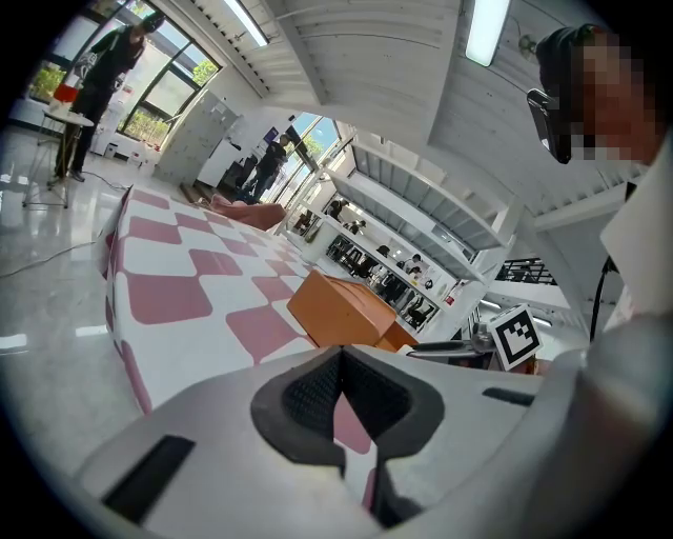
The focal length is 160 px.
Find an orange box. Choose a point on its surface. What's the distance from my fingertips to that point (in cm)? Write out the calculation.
Where the fingertips would meet: pixel (348, 341), depth ≈ 11.0 cm
Orange box: pixel (343, 312), depth ≈ 21.0 cm
Ahead = object depth - fingertip depth = 21.0 - 11.0 = 10.0 cm
Right of the fingertips ≈ 0.0 cm
Down from the fingertips ≈ 0.6 cm
Straight-line distance = √(ahead² + right² + down²) = √(10.0² + 0.0² + 0.6²) = 10.0 cm
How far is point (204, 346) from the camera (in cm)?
10.6
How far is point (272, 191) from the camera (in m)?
5.040
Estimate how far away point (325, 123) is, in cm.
475.7
